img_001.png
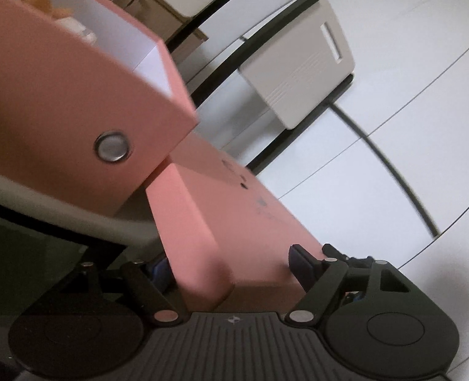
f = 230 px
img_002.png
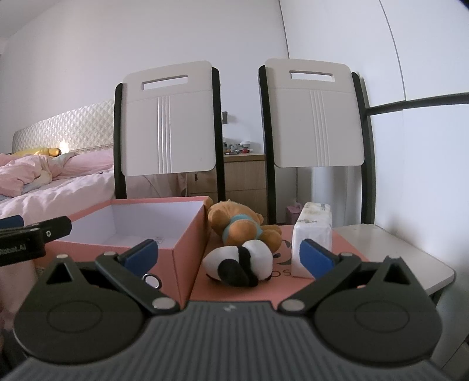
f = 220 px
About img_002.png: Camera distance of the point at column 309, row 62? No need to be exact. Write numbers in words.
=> Fifty-six centimetres
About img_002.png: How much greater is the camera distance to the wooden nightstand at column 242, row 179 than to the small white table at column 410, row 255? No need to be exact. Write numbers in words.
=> Seventy-three centimetres
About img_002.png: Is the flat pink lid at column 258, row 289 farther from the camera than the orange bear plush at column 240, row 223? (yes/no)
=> No
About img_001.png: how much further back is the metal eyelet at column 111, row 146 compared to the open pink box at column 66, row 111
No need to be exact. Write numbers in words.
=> Three centimetres
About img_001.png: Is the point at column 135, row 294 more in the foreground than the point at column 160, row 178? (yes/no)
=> Yes
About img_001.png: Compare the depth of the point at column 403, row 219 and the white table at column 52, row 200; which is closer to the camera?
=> The white table at column 52, row 200
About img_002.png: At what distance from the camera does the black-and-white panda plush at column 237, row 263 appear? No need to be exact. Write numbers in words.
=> Twenty-six centimetres
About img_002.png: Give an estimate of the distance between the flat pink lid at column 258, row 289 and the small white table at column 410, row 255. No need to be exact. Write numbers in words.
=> Thirty-seven centimetres
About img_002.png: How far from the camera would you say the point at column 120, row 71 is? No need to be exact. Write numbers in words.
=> One hundred thirty-six centimetres
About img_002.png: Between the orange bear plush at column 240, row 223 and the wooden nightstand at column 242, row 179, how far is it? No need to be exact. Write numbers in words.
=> Seventy-five centimetres
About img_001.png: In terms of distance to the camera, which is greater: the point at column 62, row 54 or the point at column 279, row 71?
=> The point at column 279, row 71
